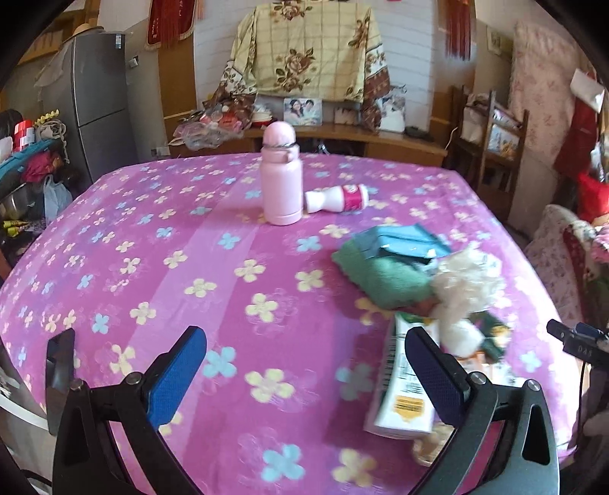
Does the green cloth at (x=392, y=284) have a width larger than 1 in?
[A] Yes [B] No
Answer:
[A] Yes
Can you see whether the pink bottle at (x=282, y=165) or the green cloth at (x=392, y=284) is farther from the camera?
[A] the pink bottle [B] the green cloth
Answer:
[A] the pink bottle
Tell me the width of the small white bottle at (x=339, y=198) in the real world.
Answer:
2 in
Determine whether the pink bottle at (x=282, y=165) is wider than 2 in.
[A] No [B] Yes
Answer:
[B] Yes
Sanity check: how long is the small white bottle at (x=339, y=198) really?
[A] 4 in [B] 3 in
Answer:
[A] 4 in
